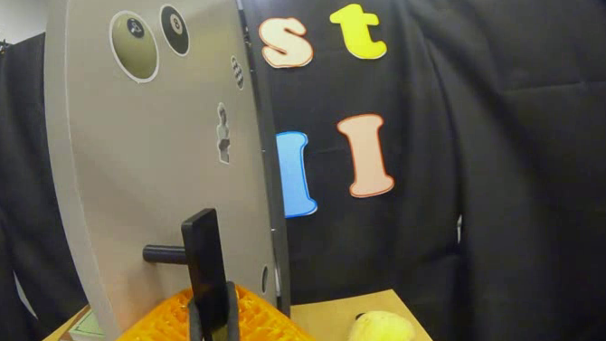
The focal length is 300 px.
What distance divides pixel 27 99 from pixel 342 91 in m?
0.85

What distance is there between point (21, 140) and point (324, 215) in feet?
2.69

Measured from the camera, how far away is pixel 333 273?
758 millimetres

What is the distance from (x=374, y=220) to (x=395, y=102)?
0.39 meters

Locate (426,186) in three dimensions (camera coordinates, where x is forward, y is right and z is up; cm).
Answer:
(82.4, 38.2, -5.4)

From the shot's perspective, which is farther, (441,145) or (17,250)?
(441,145)

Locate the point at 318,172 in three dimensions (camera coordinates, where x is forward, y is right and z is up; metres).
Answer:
(0.753, 0.042, -0.005)

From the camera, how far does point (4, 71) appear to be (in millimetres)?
408

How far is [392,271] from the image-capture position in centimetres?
80.4

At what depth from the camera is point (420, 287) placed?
838 mm

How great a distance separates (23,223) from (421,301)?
1226mm

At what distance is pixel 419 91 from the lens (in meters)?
0.82

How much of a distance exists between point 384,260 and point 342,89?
1.831ft

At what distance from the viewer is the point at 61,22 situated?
2.38 inches

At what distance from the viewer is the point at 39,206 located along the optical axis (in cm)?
47.1

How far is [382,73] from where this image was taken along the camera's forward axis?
81.1 centimetres

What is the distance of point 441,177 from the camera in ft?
2.75

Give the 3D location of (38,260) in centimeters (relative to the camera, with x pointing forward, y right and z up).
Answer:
(46.5, -64.1, -27.4)

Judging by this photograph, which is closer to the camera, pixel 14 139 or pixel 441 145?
pixel 14 139

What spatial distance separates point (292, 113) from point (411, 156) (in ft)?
1.23
